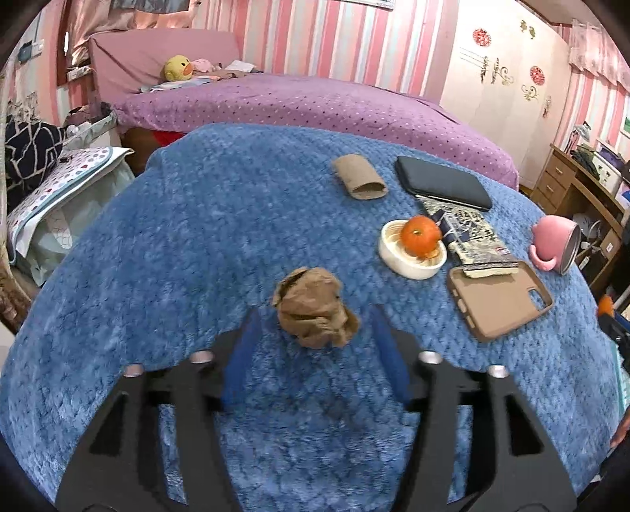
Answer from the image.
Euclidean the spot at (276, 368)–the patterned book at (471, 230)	0.241 meters.
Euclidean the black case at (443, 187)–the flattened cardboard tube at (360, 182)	0.133 meters.
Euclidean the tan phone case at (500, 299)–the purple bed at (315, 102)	0.903 meters.
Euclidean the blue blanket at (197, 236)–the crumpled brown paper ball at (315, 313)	0.125 meters.
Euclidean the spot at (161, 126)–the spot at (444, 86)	2.234 meters.
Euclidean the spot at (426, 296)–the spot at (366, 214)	0.105 meters.
